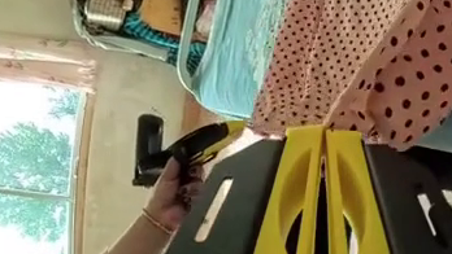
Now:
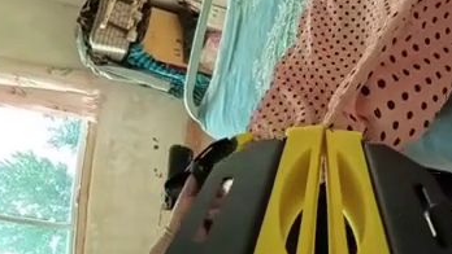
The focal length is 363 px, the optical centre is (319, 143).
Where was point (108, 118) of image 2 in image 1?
[106, 88]
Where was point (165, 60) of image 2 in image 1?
[162, 29]
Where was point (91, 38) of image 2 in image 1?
[86, 8]
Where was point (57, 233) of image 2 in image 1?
[60, 204]
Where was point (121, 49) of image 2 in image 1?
[117, 19]
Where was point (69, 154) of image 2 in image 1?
[70, 124]
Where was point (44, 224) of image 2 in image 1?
[46, 196]
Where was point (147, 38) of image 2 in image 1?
[144, 6]
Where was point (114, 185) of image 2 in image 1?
[114, 156]
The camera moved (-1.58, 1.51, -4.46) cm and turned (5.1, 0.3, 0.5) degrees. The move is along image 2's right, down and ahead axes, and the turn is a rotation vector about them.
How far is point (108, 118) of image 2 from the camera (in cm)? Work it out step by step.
In image 1: (106, 88)
Lens distortion: too large to triangulate
Depth by eye ~ 328.7 cm
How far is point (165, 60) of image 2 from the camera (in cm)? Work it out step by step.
In image 1: (162, 29)
Lens distortion: too large to triangulate
Depth by eye ~ 284.1 cm
